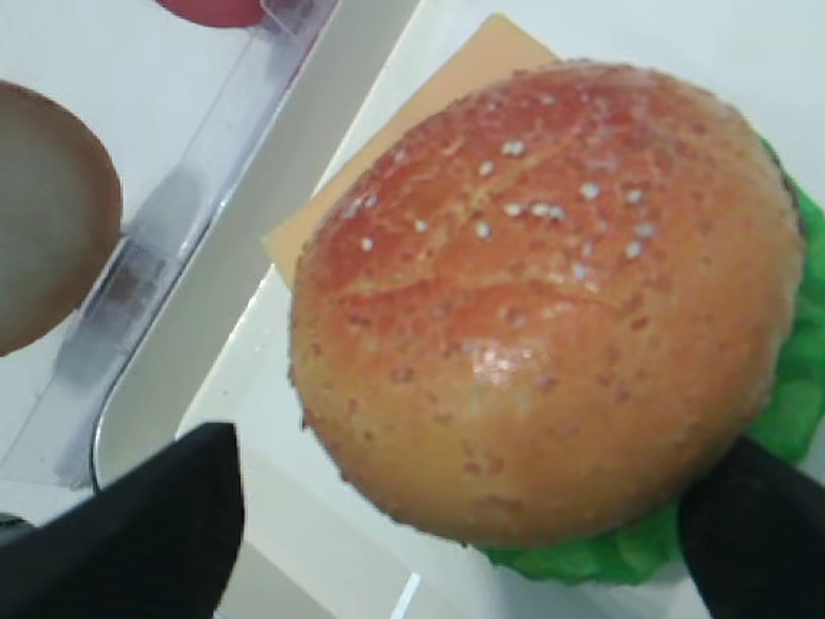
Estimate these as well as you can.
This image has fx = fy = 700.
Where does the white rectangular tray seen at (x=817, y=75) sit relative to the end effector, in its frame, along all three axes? right 9.7 cm, then up 6.0 cm, then forward 9.7 cm
